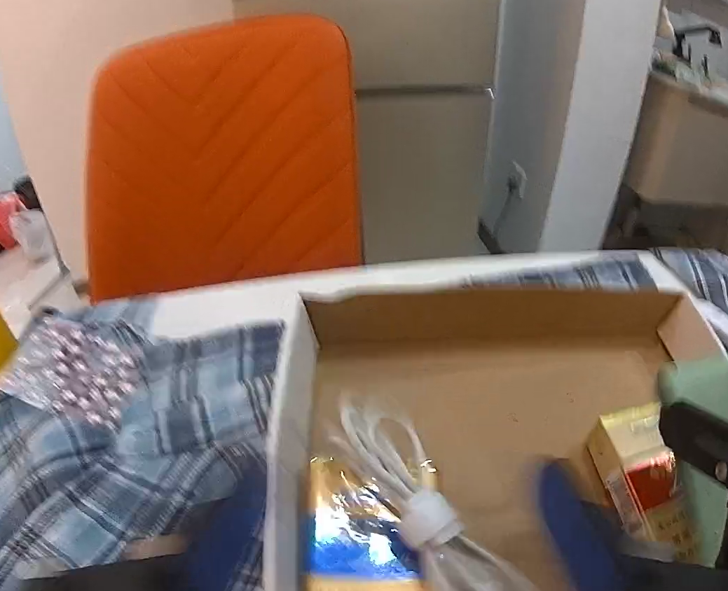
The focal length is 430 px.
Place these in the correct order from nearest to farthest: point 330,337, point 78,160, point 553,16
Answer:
point 330,337 < point 553,16 < point 78,160

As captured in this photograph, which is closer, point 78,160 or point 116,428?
point 116,428

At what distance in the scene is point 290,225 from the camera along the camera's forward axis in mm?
445

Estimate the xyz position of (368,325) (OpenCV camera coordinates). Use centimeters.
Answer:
(0.3, 1.6, 23.3)

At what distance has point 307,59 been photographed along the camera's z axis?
0.375 m

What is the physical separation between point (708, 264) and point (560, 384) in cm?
23.2

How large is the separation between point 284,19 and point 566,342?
0.394m

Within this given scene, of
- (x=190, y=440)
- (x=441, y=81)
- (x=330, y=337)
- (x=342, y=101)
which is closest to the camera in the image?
(x=190, y=440)

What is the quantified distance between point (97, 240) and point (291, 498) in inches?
19.39

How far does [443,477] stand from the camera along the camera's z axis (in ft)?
0.600

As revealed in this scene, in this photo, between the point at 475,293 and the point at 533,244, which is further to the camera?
the point at 533,244

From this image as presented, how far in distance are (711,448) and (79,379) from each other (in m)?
0.303

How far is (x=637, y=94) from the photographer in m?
0.895

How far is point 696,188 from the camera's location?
3.603ft

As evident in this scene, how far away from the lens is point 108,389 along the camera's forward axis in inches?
8.66

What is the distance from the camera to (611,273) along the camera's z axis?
30.5 centimetres

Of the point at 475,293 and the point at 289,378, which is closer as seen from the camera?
the point at 289,378

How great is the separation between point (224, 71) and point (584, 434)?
45.0 centimetres

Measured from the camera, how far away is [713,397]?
0.121 meters

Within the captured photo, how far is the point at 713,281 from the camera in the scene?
281 mm

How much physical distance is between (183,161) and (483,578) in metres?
0.474

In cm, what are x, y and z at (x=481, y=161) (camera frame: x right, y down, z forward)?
(26.4, -31.5, 93.6)

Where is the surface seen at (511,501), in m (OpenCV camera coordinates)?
(0.067, 0.093, 0.172)
